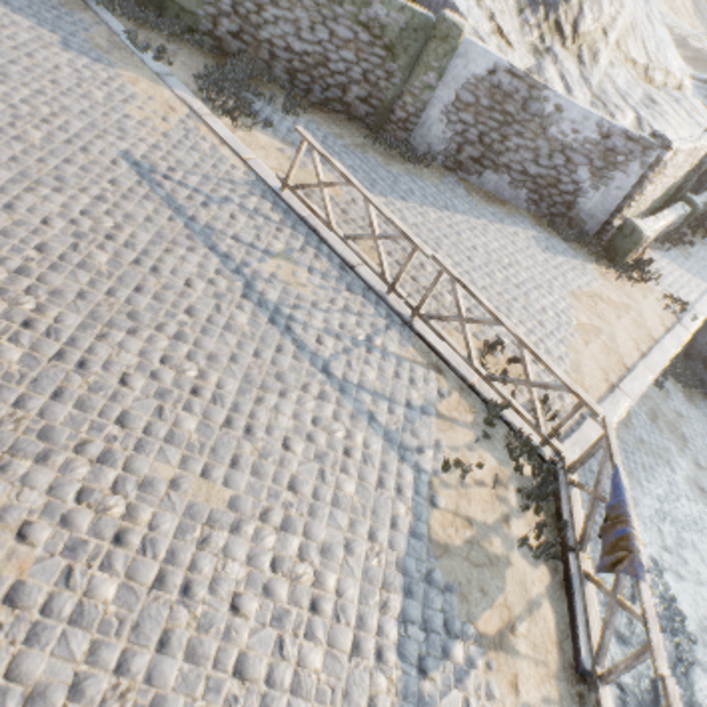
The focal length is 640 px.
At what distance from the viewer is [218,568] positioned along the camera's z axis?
6605mm

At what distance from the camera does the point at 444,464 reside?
8606 mm

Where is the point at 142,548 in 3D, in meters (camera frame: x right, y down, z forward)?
(-1.96, 1.80, 6.45)

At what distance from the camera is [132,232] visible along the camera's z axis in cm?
937

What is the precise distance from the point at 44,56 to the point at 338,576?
1047cm

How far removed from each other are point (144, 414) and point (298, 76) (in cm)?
1043

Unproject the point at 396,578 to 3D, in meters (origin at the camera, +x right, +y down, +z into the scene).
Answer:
(0.50, 2.44, 7.31)

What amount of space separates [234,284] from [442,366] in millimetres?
3459

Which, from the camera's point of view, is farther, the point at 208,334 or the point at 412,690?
the point at 208,334

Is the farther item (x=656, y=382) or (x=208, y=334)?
(x=656, y=382)

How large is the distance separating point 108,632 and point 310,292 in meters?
5.56

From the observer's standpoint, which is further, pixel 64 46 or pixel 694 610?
pixel 694 610

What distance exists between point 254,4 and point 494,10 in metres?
7.31

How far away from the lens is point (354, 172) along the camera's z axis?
13.5 m

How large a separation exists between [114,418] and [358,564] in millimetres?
3079

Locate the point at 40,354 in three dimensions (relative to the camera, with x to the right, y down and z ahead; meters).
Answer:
(-3.42, -0.03, 7.42)

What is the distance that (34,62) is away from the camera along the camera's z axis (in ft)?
37.2

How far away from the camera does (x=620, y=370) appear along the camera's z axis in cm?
1243

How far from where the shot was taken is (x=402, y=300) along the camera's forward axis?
429 inches

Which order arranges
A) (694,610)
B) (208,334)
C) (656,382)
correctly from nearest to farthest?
(208,334)
(694,610)
(656,382)

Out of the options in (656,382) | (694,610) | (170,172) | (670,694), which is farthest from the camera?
(656,382)

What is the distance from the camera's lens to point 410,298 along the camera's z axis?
35.0 ft

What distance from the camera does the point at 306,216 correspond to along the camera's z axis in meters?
11.4
